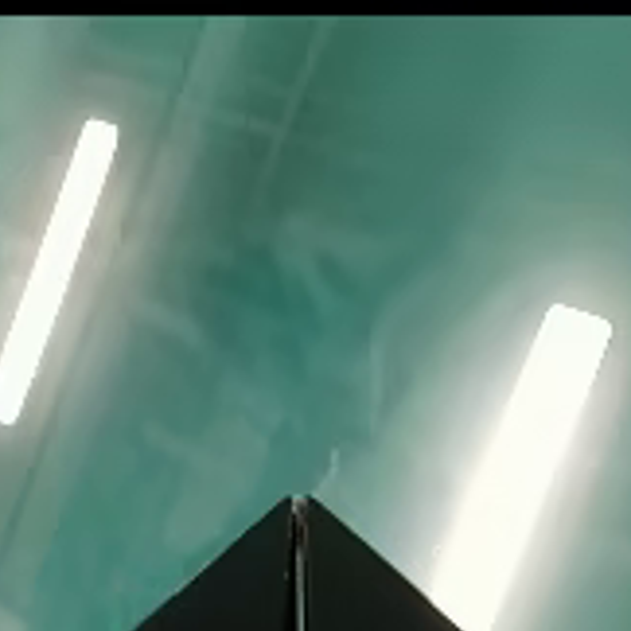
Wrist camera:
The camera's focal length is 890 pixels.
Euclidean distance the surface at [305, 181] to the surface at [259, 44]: 3.5 inches
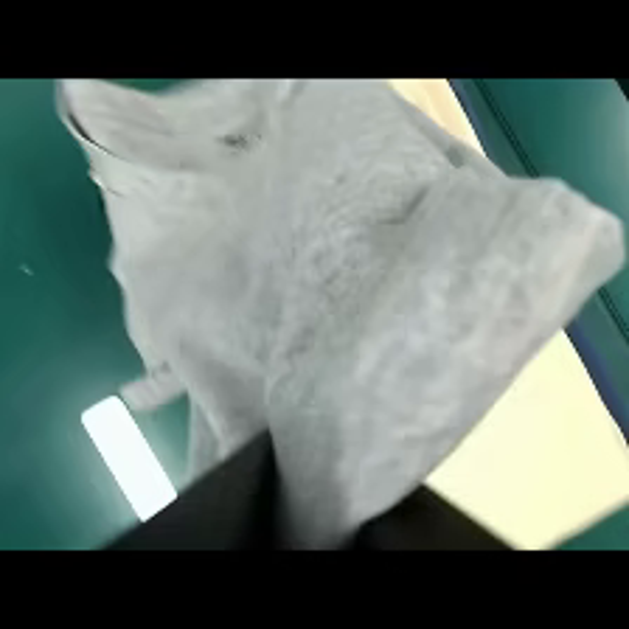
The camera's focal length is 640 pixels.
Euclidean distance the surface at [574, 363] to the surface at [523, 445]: 2.8 inches
